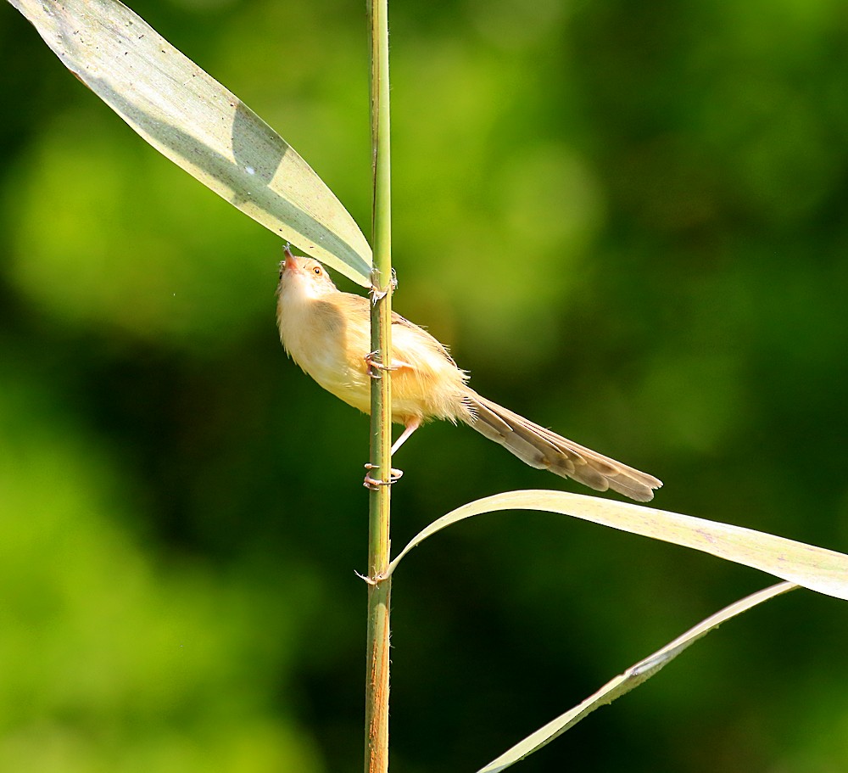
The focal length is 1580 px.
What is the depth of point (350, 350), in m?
0.410
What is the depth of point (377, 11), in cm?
26.6
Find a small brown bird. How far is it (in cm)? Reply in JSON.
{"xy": [419, 378], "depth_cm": 43.6}
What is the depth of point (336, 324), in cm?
41.9
